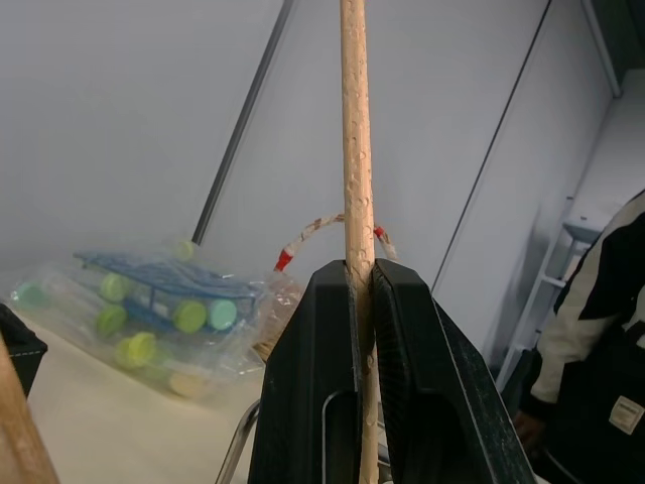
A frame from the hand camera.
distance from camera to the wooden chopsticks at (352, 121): 10.0 cm.
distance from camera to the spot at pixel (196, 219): 88.1 cm.
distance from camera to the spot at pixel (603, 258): 76.7 cm.
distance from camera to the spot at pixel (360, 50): 10.3 cm.
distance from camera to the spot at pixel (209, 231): 93.8 cm.
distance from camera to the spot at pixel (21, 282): 43.9 cm.
